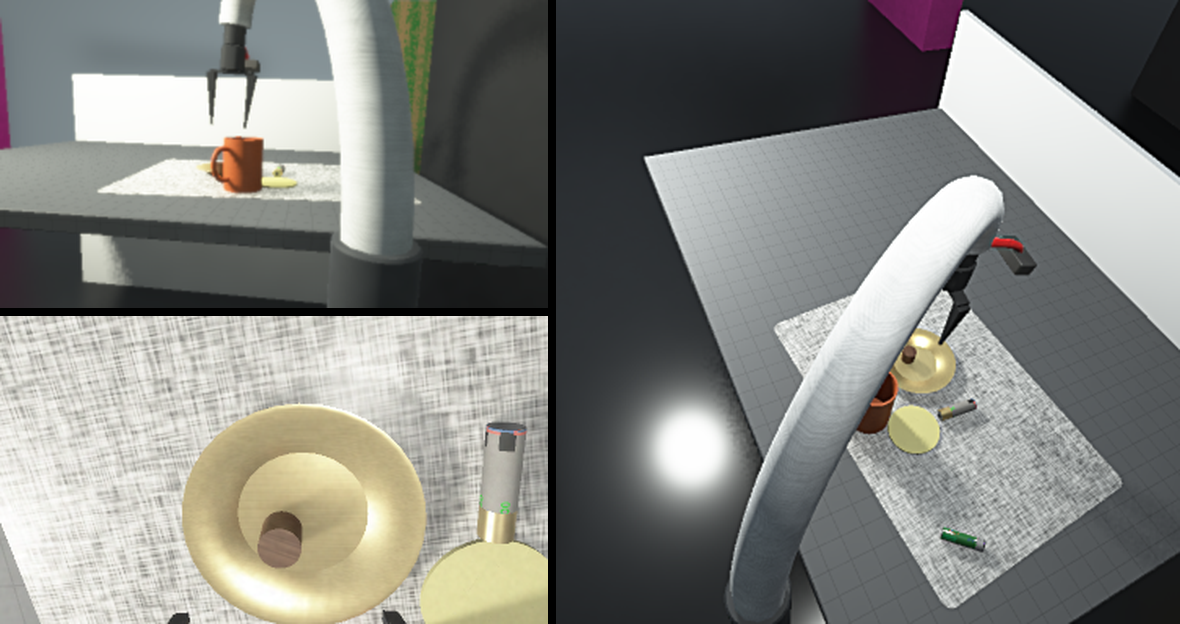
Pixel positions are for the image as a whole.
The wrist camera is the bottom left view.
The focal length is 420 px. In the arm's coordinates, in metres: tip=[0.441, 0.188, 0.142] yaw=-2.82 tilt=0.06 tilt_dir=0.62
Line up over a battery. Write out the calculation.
Battery: pixel (501, 481)
Spot straight below the gripper: (295, 502)
Gap right in the image ≈ 0.118 m
Gap up in the image ≈ 0.022 m
Image right, in the arm's axes = (cos(yaw), sin(yaw)) = (cos(-2.82), sin(-2.82)) = (-0.949, -0.316)
Image up, in the arm's axes = (-sin(yaw), cos(yaw)) = (0.316, -0.949)
Move = gap right × image right + gap up × image up = 0.118 × (-0.949, -0.316) + 0.022 × (0.316, -0.949) = (-0.105, -0.058) m
New position = tip + move = (0.441, 0.188) + (-0.105, -0.058) = (0.336, 0.130) m
Distance to move = √((-0.105)² + (-0.058)²) = 0.120 m
Lined up already (within 0.02 m)? 0.120 ≥ 0.02, so no
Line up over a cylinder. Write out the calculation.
Cylinder: pixel (280, 539)
Spot straight below the gripper: (295, 502)
Gap right in the image ≈ -0.009 m
Gap up in the image ≈ -0.013 m
Image right, in the arm's axes = (cos(yaw), sin(yaw)) = (cos(-2.82), sin(-2.82)) = (-0.949, -0.316)
Image up, in the arm's axes = (-sin(yaw), cos(yaw)) = (0.316, -0.949)
Move = gap right × image right + gap up × image up = -0.009 × (-0.949, -0.316) + (-0.013) × (0.316, -0.949) = (0.004, 0.015) m
New position = tip + move = (0.441, 0.188) + (0.004, 0.015) = (0.445, 0.203) m
Distance to move = √(0.004² + 0.015²) = 0.016 m
Lined up already (within 0.02 m)? 0.016 < 0.02, so yes
